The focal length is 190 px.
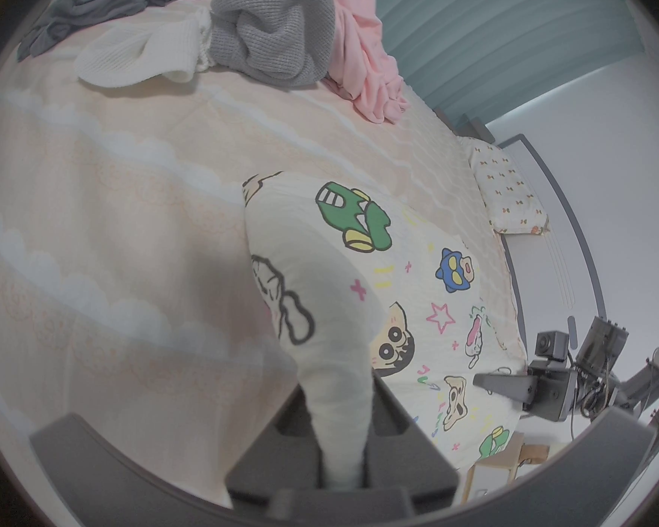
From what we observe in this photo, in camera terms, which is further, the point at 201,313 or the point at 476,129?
the point at 476,129

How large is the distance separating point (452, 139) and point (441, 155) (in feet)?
1.817

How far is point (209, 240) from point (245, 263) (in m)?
0.021

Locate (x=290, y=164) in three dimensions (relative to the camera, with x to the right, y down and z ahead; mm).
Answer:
(-28, -69, 127)

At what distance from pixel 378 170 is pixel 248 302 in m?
0.186

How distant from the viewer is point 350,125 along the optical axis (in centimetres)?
19.5

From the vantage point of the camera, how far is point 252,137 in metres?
0.115

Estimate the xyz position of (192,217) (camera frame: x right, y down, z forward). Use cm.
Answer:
(-6.6, -2.2, 8.2)

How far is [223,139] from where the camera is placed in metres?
0.101

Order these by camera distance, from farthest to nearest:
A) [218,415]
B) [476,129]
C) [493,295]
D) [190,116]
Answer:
[476,129], [493,295], [190,116], [218,415]

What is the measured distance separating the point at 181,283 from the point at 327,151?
0.485 feet

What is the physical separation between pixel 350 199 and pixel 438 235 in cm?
11.5

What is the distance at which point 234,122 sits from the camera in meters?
0.109

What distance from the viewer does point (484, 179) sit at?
0.746 m

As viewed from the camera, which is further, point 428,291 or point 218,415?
point 428,291

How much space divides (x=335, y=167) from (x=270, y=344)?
14.1 cm

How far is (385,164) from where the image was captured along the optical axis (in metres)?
0.212

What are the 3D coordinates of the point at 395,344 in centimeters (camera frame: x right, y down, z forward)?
(4.7, 5.9, 13.0)

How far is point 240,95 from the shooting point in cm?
11.7

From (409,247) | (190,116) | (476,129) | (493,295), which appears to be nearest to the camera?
(190,116)

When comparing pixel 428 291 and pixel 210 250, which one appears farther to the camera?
pixel 428 291

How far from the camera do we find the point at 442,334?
0.157 meters

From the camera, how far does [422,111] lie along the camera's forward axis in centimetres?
59.4
